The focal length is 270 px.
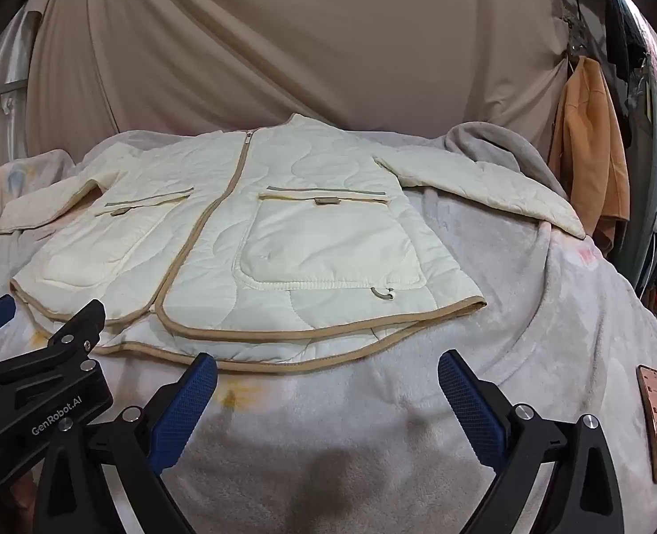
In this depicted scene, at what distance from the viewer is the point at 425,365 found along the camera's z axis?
0.170 m

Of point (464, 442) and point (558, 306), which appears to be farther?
point (558, 306)

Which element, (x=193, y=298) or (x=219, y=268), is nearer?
(x=193, y=298)

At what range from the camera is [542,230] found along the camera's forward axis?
360 millimetres

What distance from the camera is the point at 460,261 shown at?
28.6cm

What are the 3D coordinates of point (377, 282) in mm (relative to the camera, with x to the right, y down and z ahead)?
(37, 11, 205)

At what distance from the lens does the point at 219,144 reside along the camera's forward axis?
1.549ft

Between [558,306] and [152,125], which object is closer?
[558,306]

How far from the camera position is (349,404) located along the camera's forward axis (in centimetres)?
14.4

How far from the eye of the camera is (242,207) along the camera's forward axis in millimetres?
288

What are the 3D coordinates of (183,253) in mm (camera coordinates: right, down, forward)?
(-124, -13, 214)

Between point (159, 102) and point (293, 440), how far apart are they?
77.5 centimetres

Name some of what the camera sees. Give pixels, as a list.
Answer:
- orange garment (593, 150)

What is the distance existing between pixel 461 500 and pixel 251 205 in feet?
1.035

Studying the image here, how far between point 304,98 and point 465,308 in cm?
59.8

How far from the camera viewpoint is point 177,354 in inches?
5.63

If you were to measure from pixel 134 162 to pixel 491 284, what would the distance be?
2.005ft

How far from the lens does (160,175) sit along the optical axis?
39.0 cm
